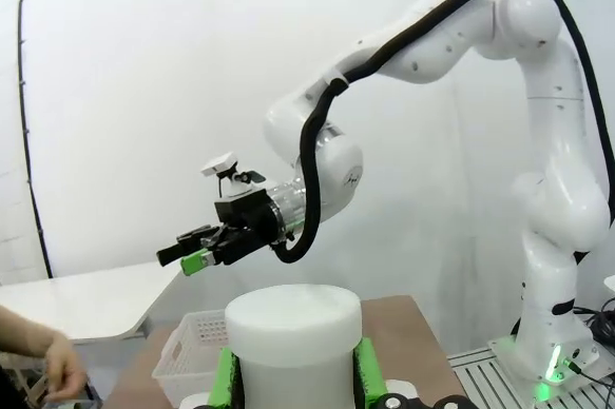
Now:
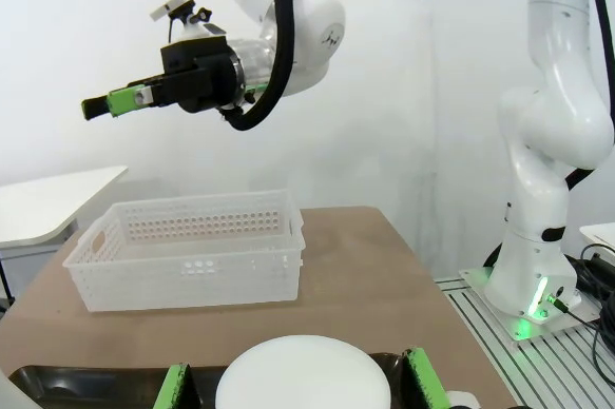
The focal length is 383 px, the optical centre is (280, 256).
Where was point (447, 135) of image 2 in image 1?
[479, 201]
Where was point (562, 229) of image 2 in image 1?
[572, 301]
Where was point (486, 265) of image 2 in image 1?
[513, 333]
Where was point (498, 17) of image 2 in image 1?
[514, 76]
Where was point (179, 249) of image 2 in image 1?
hidden
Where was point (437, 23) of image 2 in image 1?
[457, 95]
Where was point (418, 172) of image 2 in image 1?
[454, 239]
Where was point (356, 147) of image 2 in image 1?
[394, 223]
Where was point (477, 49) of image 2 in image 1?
[498, 112]
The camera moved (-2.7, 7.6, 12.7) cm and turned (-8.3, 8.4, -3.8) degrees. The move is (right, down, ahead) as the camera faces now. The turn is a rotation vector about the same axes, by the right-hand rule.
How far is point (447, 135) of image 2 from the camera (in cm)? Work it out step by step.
In image 1: (479, 201)
Lens distortion: too large to triangulate
Estimated depth ≈ 126.9 cm
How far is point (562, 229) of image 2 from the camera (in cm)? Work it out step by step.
In image 1: (572, 301)
Lens distortion: too large to triangulate
Estimated depth ≈ 54.6 cm
